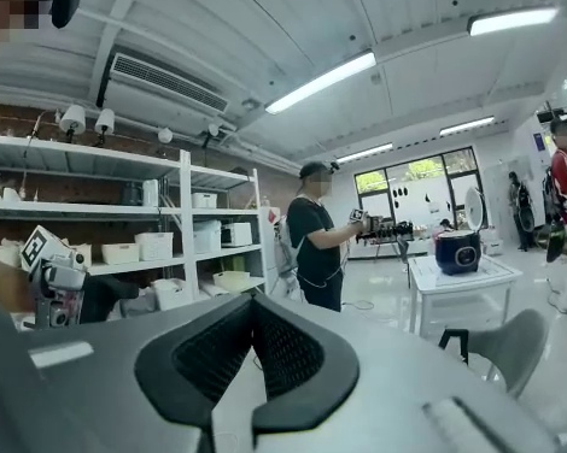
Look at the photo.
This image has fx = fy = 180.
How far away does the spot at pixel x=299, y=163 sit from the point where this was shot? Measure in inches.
171.2

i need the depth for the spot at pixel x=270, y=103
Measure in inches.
66.3

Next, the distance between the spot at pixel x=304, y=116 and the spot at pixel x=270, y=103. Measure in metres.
1.147

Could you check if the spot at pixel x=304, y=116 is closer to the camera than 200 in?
Yep.

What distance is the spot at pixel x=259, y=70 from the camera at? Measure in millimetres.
1561

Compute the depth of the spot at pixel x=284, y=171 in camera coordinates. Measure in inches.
163.3

